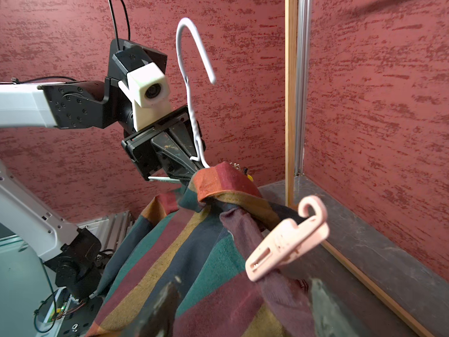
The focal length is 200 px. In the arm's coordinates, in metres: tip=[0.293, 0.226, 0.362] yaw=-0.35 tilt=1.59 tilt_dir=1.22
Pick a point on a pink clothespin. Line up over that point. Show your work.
Pink clothespin: at (289, 243)
Spot straight below the gripper: below the image
Offset right in the image ≈ 0.024 m
Offset up in the image ≈ 0.016 m
Image right, in the arm's axes = (cos(yaw), sin(yaw)) = (cos(-0.35), sin(-0.35)) = (0.939, -0.343)
Image up, in the arm's axes = (-sin(yaw), cos(yaw)) = (0.343, 0.939)
Move = offset right × image right + offset up × image up = 0.024 × (0.939, -0.343) + 0.016 × (0.343, 0.939) = (0.028, 0.007) m
Goal = tip + move = (0.293, 0.226) + (0.028, 0.007) = (0.321, 0.233) m
Distance to move = √(0.028² + 0.007²) = 0.029 m
Already lined up (within 0.02 m)? 0.029 ≥ 0.02, so no
